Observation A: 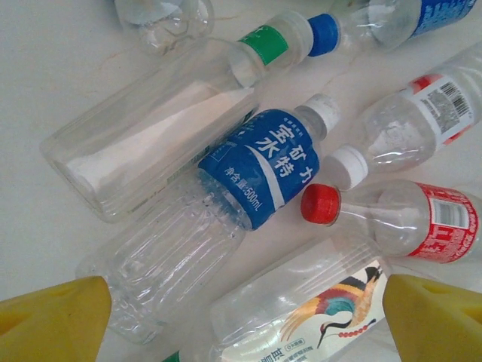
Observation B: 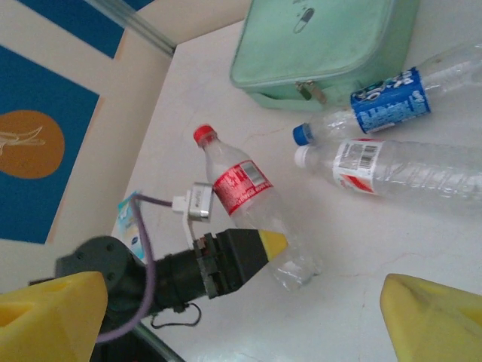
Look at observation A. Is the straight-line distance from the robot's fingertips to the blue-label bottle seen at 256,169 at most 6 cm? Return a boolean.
False

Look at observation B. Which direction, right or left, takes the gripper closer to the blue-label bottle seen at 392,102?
right

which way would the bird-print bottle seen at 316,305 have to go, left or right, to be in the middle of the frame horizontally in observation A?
left

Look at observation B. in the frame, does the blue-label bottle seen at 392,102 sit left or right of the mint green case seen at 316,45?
right

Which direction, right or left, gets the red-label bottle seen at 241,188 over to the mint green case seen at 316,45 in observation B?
right

